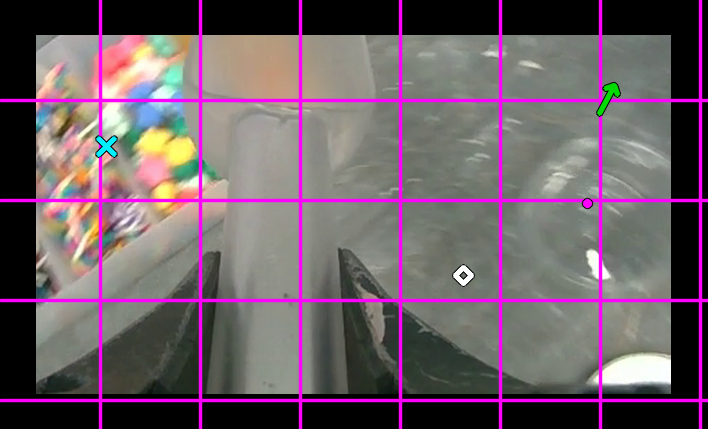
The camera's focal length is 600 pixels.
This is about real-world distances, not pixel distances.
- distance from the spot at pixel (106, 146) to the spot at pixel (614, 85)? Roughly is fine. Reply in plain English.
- approx 0.34 m
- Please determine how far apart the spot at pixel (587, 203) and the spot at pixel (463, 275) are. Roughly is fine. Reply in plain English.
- That's roughly 0.09 m.
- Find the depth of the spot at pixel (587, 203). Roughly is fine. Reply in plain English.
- It's about 0.39 m away.
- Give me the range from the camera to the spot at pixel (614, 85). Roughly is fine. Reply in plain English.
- It's 0.41 m away.
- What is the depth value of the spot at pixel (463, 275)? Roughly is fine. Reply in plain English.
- The depth is 0.39 m.
